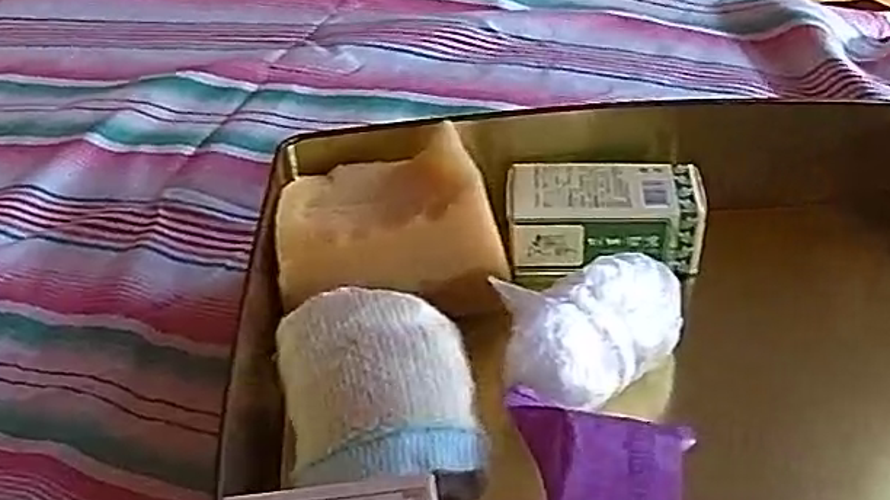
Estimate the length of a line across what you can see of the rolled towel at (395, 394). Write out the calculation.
True size ≈ 5.5 cm
Edges: (282, 394), (474, 394)
Size in pixels = 474 - 282 = 192 px
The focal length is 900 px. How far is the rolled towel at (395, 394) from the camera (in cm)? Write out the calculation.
Depth = focal length × true size / size in pixels = 900 × 5.5 / 192 = 25.8 cm
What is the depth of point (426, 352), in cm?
24.9
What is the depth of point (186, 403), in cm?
29.2
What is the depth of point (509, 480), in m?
0.268
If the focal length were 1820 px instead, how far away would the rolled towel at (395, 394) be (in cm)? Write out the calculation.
Depth = focal length × true size / size in pixels = 1820 × 5.5 / 192 = 52.1 cm
